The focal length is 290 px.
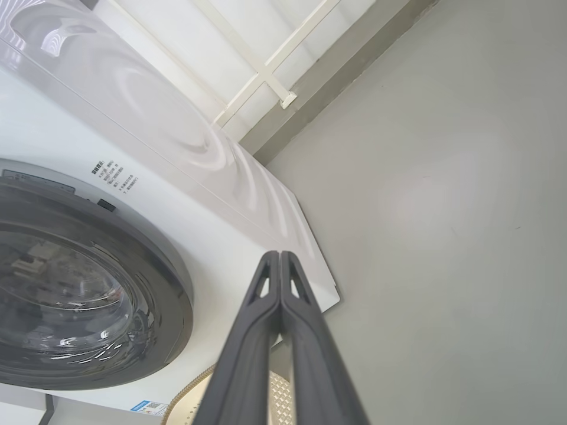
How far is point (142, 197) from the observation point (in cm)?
35.4

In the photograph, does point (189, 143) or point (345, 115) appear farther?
point (345, 115)

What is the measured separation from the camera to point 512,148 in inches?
20.59

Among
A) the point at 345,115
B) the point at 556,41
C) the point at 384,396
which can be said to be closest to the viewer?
the point at 384,396

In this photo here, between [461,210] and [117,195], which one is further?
[461,210]

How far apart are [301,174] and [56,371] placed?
0.724m

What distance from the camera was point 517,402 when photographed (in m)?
0.352

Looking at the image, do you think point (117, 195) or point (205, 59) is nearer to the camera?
point (117, 195)

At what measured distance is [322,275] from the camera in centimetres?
56.3

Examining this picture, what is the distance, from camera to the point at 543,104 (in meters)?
0.525

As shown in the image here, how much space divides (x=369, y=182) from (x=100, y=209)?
0.567 metres

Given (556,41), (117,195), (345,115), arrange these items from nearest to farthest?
(117,195) → (556,41) → (345,115)

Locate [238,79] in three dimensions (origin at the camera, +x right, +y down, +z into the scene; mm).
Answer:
(-165, -488, 1042)

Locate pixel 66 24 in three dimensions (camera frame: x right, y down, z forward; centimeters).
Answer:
(-33.8, -29.4, 41.8)

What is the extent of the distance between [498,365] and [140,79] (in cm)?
71.2

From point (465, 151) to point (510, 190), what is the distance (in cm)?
12.6

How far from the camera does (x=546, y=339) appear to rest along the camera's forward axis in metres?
0.366

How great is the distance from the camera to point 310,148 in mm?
941

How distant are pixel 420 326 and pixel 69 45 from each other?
67.2 centimetres

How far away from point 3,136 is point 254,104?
913 millimetres

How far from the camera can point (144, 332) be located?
42.8 cm

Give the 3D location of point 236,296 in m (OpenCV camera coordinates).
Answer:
(-0.080, 0.141, 0.488)

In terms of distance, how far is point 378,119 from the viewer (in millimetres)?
807
